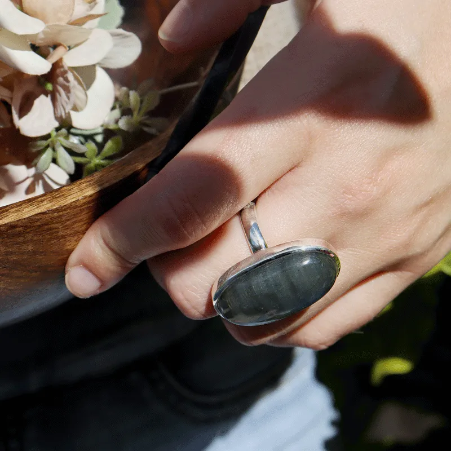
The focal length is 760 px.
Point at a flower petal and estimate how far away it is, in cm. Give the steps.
Pixel: (96, 102)
Edge pixels: (83, 129), (109, 75)
Apparent span = √((109 − 83)² + (129 − 75)²) = 60 px
Physical span ≈ 1.7 cm
Depth = focal length × physical span / apparent span = 760 × 1.7 / 60 = 21.5 cm
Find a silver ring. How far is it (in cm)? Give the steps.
Pixel: (273, 278)
Edge pixels: (213, 301), (335, 253)
Apparent span = √((335 − 213)² + (301 − 253)²) = 131 px
Physical span ≈ 3.7 cm
Depth = focal length × physical span / apparent span = 760 × 3.7 / 131 = 21.5 cm
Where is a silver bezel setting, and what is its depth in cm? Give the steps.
Pixel: (269, 257)
Edge pixels: (211, 289), (327, 243)
Apparent span = √((327 − 211)² + (289 − 243)²) = 125 px
Physical span ≈ 3.5 cm
Depth = focal length × physical span / apparent span = 760 × 3.5 / 125 = 21.3 cm
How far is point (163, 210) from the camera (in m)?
0.21
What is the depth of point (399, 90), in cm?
22.3
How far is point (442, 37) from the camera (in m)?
0.23
